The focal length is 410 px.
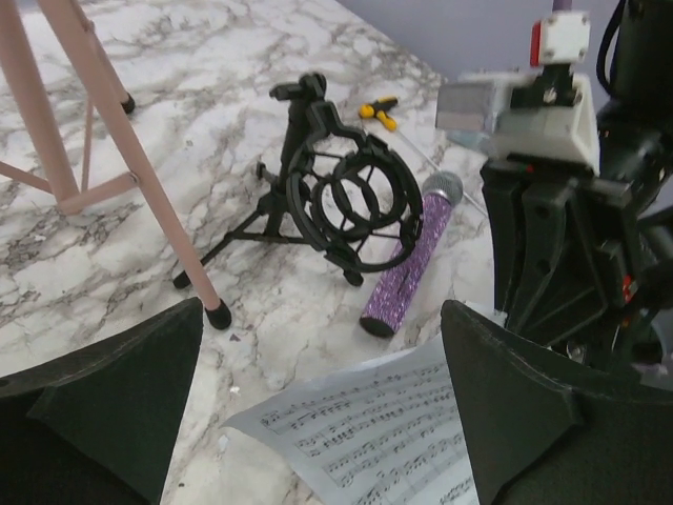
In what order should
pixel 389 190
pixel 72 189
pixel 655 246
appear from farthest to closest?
pixel 389 190 > pixel 655 246 > pixel 72 189

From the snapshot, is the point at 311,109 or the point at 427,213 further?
the point at 427,213

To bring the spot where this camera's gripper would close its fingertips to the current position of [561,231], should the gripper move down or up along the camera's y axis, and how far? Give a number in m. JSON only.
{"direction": "up", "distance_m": 0.032}

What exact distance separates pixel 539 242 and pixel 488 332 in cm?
13.3

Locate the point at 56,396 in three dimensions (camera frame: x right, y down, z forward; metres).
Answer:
(-0.050, 0.025, 0.072)

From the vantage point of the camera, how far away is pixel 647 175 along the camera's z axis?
0.22m

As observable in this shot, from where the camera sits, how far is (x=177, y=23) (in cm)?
59.2

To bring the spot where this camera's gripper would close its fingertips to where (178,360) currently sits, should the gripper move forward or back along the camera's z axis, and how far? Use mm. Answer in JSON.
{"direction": "back", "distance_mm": 23}

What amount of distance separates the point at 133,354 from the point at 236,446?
258 millimetres

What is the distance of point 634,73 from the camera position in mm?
210

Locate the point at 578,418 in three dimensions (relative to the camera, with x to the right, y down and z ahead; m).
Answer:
(0.038, 0.025, 0.065)

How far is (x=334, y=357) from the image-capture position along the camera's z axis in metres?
0.39

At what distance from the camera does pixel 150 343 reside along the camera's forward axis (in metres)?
0.11

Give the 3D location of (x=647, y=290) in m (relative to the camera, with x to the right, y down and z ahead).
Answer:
(0.316, 0.034, 0.420)

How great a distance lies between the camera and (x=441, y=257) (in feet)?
1.61

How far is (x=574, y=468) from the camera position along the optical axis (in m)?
0.07

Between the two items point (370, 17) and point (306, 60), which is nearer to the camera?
point (306, 60)

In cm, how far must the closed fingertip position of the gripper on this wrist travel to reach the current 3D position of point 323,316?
26.0

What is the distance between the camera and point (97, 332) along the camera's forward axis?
0.34 meters

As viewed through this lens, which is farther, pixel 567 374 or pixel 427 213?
pixel 427 213

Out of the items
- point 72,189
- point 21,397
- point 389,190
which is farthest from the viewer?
point 389,190

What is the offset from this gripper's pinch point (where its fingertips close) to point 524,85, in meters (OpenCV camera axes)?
(0.087, -0.094, 0.029)

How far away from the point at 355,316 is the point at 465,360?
29.6cm

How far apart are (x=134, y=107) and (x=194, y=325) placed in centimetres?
43.4

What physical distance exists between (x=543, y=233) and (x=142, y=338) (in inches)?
7.63

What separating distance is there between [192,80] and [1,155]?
235mm

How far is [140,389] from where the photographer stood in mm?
103
